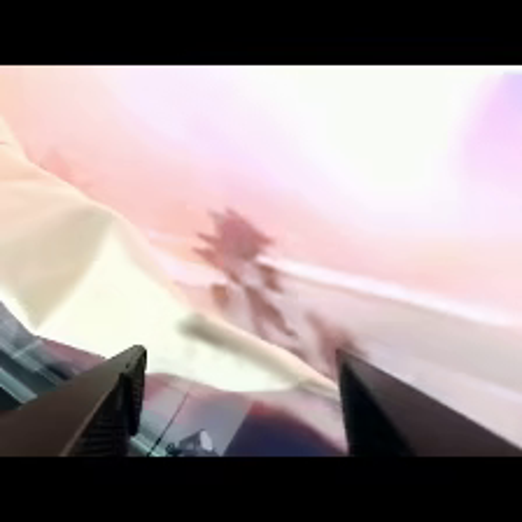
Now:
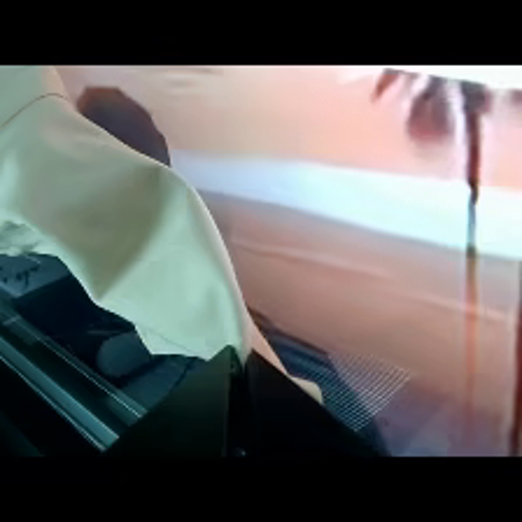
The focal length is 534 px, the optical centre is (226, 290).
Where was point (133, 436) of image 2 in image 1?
on the gripper
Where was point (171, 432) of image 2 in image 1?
on the gripper
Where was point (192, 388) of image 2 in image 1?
on the gripper
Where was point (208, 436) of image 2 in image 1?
on the gripper
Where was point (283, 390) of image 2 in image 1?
on the gripper
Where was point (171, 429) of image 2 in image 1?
on the gripper
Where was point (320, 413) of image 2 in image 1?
on the gripper
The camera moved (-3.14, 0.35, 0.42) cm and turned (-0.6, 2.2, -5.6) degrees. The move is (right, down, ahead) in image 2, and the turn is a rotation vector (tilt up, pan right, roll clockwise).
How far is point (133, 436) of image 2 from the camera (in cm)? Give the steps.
In image 1: it moves with the camera, so can't triangulate
Depth ≈ 10.7 cm
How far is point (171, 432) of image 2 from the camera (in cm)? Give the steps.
In image 1: it moves with the camera, so can't triangulate
Depth ≈ 10.7 cm
